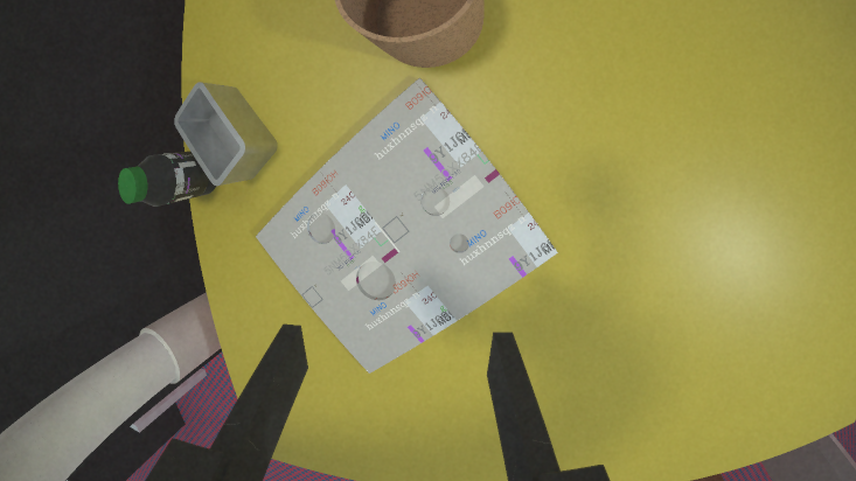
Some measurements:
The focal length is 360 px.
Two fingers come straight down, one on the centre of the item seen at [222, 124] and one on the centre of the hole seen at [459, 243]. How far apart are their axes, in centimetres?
about 22.6 cm

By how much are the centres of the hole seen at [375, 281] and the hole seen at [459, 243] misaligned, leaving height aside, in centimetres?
about 7.8 cm

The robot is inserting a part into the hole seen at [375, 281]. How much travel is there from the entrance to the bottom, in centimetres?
about 0.6 cm

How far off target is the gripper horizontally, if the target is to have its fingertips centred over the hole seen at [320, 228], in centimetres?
about 10.6 cm

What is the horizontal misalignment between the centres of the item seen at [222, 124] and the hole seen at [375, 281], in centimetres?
about 18.9 cm

